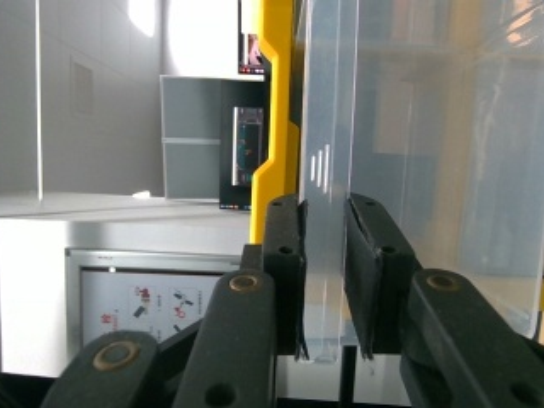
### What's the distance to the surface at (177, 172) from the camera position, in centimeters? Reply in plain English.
Seen from the camera, the surface at (177, 172) lies at a depth of 197.0 centimeters.

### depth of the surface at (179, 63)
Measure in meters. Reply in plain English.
The surface at (179, 63) appears at a camera distance of 3.802 meters.

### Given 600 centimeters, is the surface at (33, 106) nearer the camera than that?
yes

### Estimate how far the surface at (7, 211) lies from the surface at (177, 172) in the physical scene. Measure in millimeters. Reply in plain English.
As the crow flies, the surface at (177, 172) to the surface at (7, 211) is 756 millimeters.

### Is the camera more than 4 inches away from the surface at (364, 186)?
yes

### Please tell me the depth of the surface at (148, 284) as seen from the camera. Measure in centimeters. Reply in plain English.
Relative to the camera, the surface at (148, 284) sits at a depth of 136.2 centimeters.

